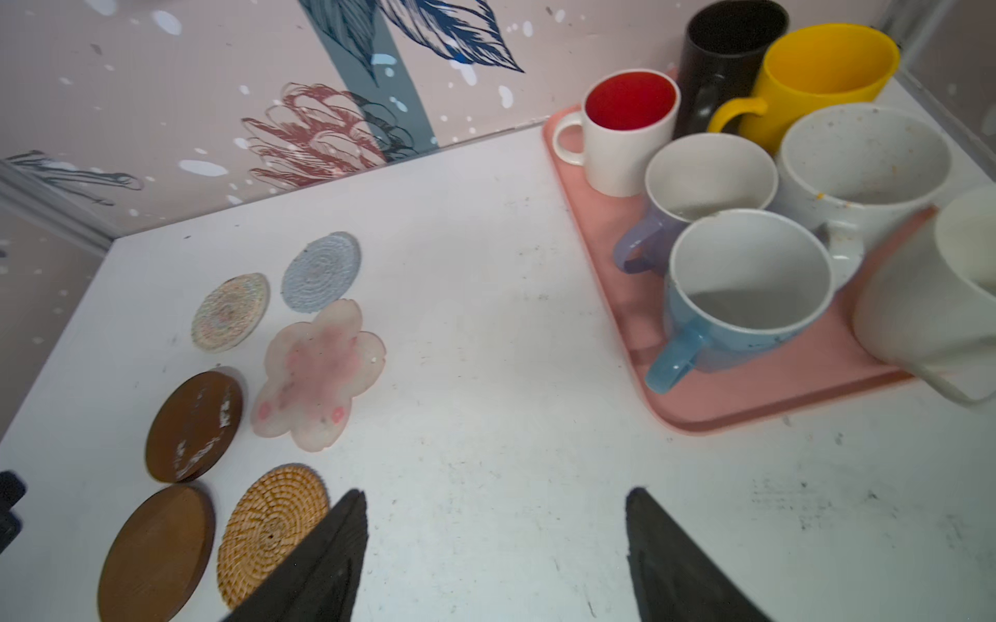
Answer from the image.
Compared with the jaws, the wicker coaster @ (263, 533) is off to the left.
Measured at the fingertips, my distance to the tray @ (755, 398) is 26 cm.
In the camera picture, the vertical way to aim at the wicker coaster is down.
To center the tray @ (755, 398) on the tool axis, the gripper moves 20 cm right and 9 cm down.
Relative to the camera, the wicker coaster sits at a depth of 31 cm.
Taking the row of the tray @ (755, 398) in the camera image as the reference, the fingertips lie below it.
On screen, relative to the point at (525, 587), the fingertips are higher.
